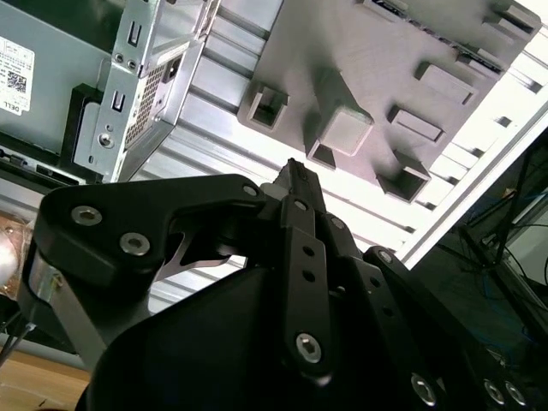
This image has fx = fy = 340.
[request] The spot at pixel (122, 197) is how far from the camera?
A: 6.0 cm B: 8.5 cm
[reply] B: 8.5 cm
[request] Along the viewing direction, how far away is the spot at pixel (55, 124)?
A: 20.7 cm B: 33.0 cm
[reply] A: 20.7 cm
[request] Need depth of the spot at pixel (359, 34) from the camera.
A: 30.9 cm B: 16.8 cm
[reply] A: 30.9 cm
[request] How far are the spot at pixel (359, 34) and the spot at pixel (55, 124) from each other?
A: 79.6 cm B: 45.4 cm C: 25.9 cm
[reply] C: 25.9 cm
